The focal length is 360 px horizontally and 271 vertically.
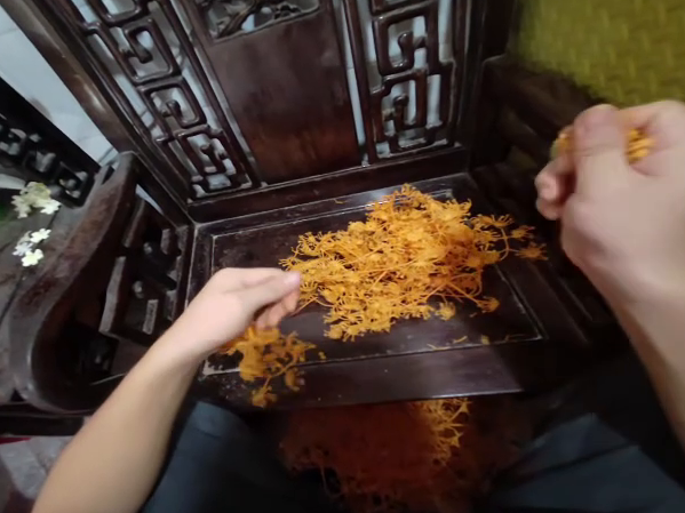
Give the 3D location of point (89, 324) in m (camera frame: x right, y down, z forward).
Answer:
(-0.366, 0.129, 0.458)

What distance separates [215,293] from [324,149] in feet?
1.444

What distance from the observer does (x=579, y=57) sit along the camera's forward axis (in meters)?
0.483

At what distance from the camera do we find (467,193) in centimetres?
69.2

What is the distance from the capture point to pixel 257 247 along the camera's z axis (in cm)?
66.5

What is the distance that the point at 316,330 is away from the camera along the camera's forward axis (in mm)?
525

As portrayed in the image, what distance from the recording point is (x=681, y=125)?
0.758 feet

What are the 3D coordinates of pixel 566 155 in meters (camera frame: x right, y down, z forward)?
(0.133, -0.080, 0.252)

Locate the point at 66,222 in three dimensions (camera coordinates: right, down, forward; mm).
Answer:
(-433, -72, 504)

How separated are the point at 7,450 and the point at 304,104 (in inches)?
51.61

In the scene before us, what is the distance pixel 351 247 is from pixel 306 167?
0.214 m

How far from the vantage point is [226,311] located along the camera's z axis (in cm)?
25.6

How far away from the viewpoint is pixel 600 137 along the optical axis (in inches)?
9.24

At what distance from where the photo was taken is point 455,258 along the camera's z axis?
0.530 m

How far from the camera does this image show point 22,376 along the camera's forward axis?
282 millimetres
